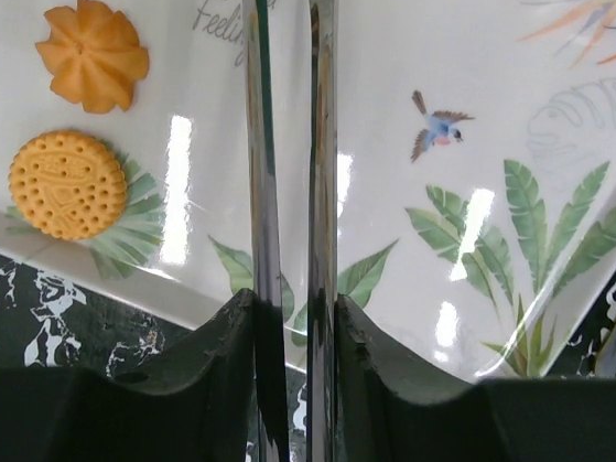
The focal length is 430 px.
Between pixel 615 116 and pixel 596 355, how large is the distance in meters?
0.130

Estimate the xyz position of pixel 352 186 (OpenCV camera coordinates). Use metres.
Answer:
(0.021, -0.020, 0.202)

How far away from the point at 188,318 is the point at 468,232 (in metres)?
0.141

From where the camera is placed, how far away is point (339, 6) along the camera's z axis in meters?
0.184

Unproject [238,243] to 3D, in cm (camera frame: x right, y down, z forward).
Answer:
(-3.3, 0.6, 20.4)

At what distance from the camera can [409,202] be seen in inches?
8.11

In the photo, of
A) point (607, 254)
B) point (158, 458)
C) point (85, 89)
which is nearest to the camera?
point (158, 458)

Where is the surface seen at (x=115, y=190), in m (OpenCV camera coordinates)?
(-0.082, -0.017, 0.182)

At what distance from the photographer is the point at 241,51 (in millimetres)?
184

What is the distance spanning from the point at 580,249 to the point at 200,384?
21.8cm

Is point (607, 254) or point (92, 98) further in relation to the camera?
point (607, 254)

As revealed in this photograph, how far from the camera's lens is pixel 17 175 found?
17.9 cm

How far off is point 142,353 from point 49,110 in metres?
0.124

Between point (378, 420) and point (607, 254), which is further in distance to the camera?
point (607, 254)

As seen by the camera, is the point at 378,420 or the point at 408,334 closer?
the point at 378,420

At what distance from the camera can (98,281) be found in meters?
0.191

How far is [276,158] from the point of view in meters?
0.195

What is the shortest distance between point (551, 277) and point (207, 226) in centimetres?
17.7

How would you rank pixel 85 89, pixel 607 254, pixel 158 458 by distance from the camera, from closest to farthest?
1. pixel 158 458
2. pixel 85 89
3. pixel 607 254

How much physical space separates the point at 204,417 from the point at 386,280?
17.0 cm

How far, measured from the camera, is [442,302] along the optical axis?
22.0cm

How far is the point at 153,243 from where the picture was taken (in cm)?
20.1

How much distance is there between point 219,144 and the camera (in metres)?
0.193
